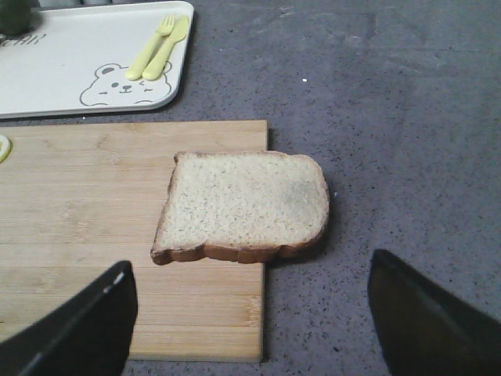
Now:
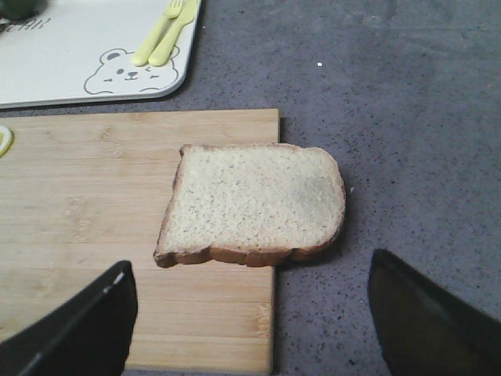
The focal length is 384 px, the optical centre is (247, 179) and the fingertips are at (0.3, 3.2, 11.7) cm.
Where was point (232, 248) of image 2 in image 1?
[224, 245]
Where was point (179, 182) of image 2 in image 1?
[174, 186]
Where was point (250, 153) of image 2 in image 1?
[241, 160]
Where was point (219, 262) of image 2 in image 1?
[212, 259]
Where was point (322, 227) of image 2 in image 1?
[308, 226]
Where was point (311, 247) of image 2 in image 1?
[298, 244]
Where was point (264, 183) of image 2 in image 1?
[254, 187]
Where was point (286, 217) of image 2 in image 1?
[275, 217]
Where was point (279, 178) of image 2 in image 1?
[268, 183]
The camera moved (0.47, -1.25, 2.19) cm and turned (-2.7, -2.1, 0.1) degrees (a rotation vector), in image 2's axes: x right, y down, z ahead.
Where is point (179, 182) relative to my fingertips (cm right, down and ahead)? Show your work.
Same point in image 1: (174, 186)
Lens distortion: small
Corrected for the turn = (174, 186) rotated by (2.7, 2.1, -0.1) degrees = (188, 168)
Disparity in y = 168 - 182 = -14 px
Pixels from centre = 168 - 179 = -11 px
Depth = (focal length * move down - pixels from centre * move ahead) / disparity = (384 * (-1.25) - (-11) * 2.19) / (-14) = (-480 - (-24.09)) / (-14) = -455.91 / (-14) = 32.6 cm
Right of the camera = (x - centre x) * depth / focal length = (179 - 247) * 32.6 / 384 = -5.8 cm
Down from the camera = (y - centre y) * depth / focal length = (182 - 179) * 32.6 / 384 = 0.3 cm
From the fingertips = (right, down, depth) - fingertips = (-5.8, 0.3, 32.6) - (0.3, 3.2, 11.7) = (-6.1, -2.9, 20.9) cm
Between the fingers? no
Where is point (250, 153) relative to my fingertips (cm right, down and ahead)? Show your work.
Same point in image 1: (241, 160)
Lens distortion: small, but the parallax is too slight for a reliable depth
Estimated depth ~ 33.1 cm
Right of the camera = (x - centre x) * depth / focal length = (250 - 247) * 33.1 / 384 = 0.3 cm
Down from the camera = (y - centre y) * depth / focal length = (153 - 179) * 33.1 / 384 = -2.2 cm
From the fingertips = (right, down, depth) - fingertips = (0.3, -2.2, 33.1) - (0.3, 3.2, 11.7) = (0.0, -5.4, 21.4) cm
Between the fingers? no
